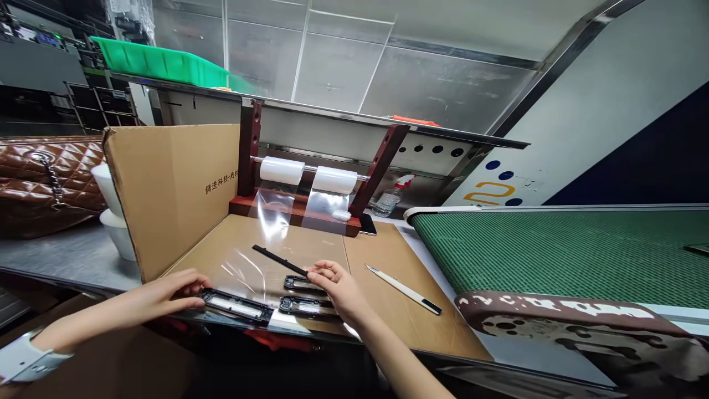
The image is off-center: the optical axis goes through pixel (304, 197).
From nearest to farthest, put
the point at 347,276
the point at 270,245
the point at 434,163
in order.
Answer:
the point at 347,276
the point at 270,245
the point at 434,163

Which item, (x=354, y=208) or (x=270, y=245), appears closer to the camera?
(x=270, y=245)

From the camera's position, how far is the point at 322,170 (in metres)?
0.470

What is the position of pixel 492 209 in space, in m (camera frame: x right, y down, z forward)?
(0.558, 0.049, 0.511)

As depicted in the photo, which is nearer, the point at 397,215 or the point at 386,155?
the point at 386,155

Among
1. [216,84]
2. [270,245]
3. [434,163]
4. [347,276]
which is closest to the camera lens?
[347,276]

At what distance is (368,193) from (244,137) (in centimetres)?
38.7

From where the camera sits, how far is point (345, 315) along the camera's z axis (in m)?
0.239

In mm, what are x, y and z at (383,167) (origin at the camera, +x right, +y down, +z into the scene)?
(201, -101, 444)

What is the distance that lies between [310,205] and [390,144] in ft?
0.913

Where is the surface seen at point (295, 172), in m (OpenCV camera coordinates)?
(-0.025, -0.087, 0.474)

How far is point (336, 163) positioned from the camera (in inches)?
28.56

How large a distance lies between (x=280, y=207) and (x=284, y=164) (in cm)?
16.0

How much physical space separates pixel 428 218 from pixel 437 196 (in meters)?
0.237

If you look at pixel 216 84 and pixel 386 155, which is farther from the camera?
pixel 216 84

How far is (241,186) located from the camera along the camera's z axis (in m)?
0.541

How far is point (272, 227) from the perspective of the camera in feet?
1.396

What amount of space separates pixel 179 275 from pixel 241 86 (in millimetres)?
696

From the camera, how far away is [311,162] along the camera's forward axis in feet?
2.215

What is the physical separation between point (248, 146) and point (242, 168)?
3.46 inches

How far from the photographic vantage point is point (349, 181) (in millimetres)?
469

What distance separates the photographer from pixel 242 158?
48.4 cm

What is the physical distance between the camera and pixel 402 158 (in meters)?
0.642
